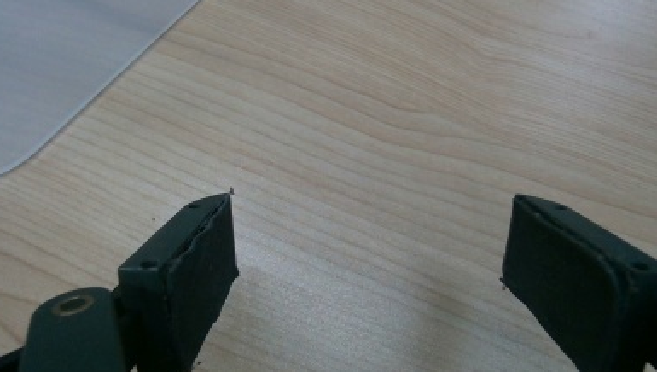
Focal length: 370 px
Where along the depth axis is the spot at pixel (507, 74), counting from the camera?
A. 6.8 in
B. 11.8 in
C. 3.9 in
A. 6.8 in
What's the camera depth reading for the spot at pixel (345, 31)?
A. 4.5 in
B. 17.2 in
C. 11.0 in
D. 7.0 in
D. 7.0 in
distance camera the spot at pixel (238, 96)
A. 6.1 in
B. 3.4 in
A. 6.1 in
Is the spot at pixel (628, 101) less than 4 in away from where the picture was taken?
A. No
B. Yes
A. No
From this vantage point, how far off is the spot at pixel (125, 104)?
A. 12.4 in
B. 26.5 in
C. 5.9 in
C. 5.9 in
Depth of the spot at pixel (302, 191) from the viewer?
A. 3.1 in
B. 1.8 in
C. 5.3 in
C. 5.3 in
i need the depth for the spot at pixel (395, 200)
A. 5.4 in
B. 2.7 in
A. 5.4 in
